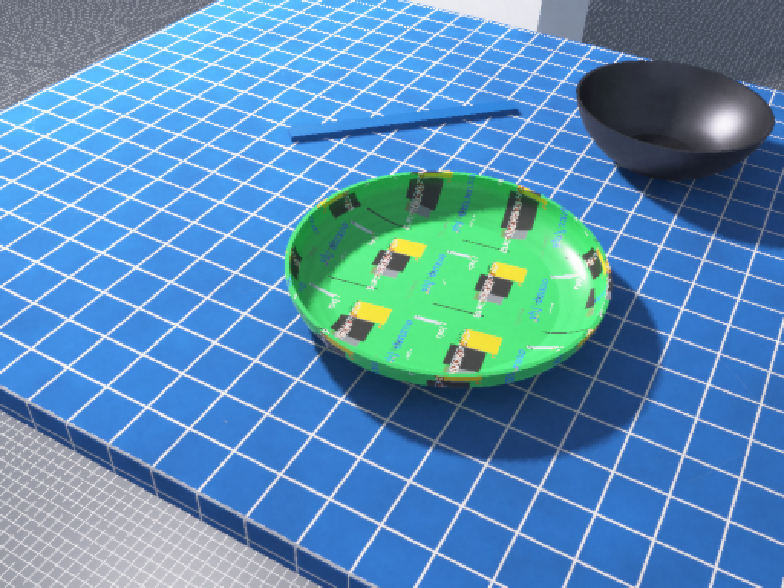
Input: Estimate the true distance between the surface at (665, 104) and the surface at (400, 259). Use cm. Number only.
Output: 35
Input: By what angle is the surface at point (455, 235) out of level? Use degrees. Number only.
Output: 0
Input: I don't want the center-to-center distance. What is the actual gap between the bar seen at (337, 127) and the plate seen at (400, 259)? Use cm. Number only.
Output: 13
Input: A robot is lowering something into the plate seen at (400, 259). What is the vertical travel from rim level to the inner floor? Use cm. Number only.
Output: 3
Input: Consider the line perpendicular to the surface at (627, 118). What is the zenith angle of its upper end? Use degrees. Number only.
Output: 38
